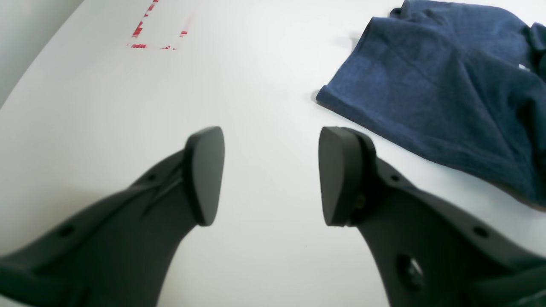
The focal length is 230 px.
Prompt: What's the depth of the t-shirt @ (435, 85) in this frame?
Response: 27.0 cm

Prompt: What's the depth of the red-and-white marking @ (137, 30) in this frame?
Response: 36.7 cm

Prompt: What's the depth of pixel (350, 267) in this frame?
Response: 19.0 cm

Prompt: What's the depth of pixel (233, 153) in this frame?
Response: 25.3 cm

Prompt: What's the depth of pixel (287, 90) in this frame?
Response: 29.2 cm

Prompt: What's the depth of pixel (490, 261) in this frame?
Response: 4.7 cm

